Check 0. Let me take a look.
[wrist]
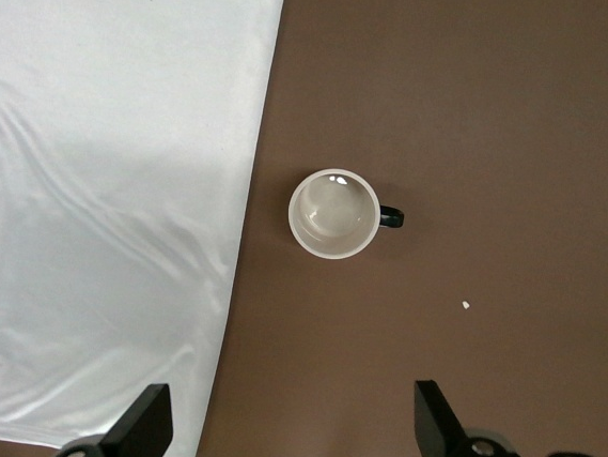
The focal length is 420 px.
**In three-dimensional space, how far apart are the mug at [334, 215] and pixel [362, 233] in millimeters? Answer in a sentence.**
The direct distance between the mug at [334, 215] and pixel [362, 233] works out to 66 mm.

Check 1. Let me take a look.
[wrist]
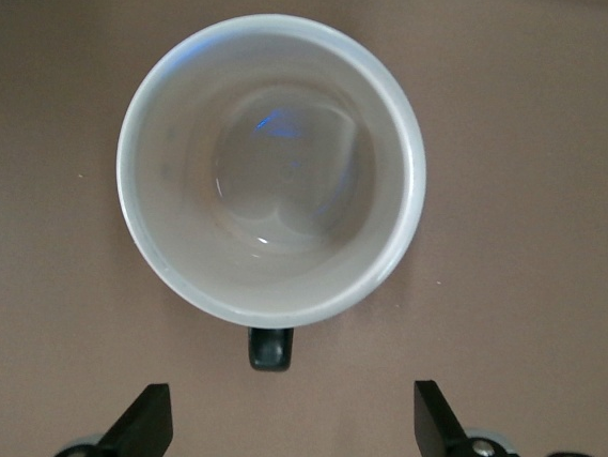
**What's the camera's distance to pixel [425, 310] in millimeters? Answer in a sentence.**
Relative to the camera, pixel [425, 310] sits at a depth of 224 mm.

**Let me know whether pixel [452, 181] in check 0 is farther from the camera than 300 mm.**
yep

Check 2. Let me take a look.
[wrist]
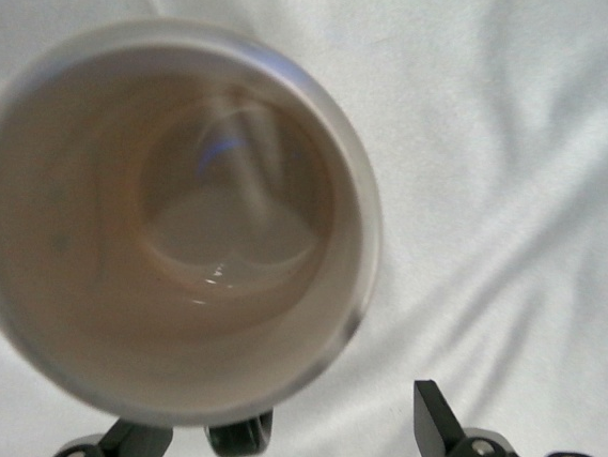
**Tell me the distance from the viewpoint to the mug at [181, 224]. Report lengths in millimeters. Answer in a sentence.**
The distance from the camera to the mug at [181, 224] is 174 mm.

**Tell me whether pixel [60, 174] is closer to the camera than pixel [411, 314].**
yep

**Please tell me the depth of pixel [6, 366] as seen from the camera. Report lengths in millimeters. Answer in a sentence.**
Pixel [6, 366] is at a depth of 186 mm.

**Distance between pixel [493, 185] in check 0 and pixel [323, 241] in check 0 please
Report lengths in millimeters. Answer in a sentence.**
Between pixel [493, 185] in check 0 and pixel [323, 241] in check 0, the distance is 219 mm.

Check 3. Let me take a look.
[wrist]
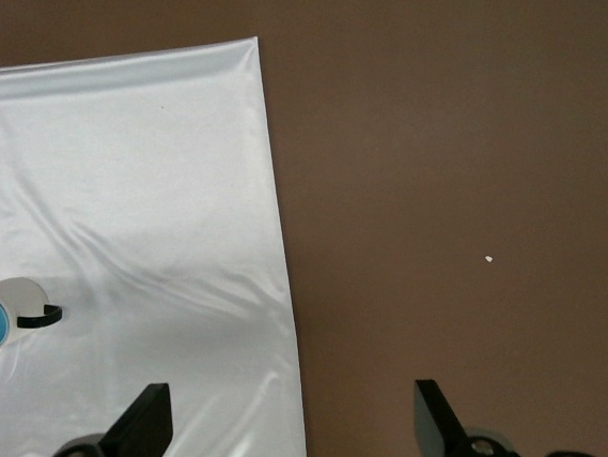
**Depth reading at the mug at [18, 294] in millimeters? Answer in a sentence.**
From the lens, the mug at [18, 294] is about 581 mm away.

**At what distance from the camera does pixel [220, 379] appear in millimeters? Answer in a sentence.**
From the lens, pixel [220, 379] is about 640 mm away.

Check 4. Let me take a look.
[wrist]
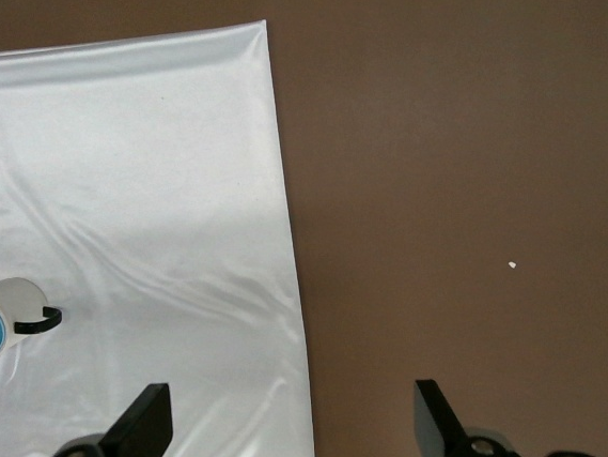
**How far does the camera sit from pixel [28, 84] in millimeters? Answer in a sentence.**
Seen from the camera, pixel [28, 84] lies at a depth of 567 mm.

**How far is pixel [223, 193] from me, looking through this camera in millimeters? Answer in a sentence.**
In this image, the depth of pixel [223, 193] is roughly 574 mm.

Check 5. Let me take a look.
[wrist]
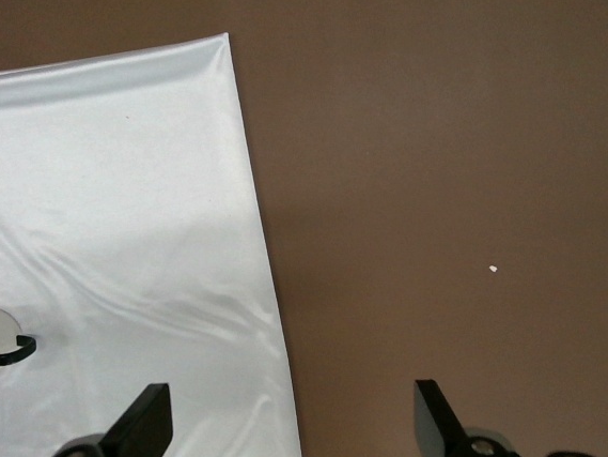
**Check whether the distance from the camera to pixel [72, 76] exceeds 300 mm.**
yep

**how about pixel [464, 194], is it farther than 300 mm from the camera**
yep

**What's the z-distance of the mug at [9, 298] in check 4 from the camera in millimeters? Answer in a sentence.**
Seen from the camera, the mug at [9, 298] in check 4 lies at a depth of 547 mm.

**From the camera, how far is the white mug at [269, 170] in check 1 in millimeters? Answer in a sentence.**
The estimated depth of the white mug at [269, 170] in check 1 from the camera is 213 mm.

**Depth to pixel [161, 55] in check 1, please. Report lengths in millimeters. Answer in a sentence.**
Seen from the camera, pixel [161, 55] in check 1 lies at a depth of 204 mm.

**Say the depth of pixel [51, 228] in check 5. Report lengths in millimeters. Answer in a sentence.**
The image puts pixel [51, 228] in check 5 at a depth of 576 mm.

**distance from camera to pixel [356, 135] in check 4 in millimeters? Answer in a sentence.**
The depth of pixel [356, 135] in check 4 is 552 mm.

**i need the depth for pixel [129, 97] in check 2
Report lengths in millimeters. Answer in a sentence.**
The z-distance from the camera to pixel [129, 97] in check 2 is 133 mm.

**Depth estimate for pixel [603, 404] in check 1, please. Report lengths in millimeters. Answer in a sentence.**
The range from the camera to pixel [603, 404] in check 1 is 231 mm.

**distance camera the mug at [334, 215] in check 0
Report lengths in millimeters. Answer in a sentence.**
Measured from the camera, the mug at [334, 215] in check 0 is 515 mm away.

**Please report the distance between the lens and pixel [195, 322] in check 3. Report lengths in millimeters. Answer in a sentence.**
Pixel [195, 322] in check 3 sits 634 mm from the camera.

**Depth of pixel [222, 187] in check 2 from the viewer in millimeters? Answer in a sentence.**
The distance from the camera to pixel [222, 187] in check 2 comes out to 172 mm.

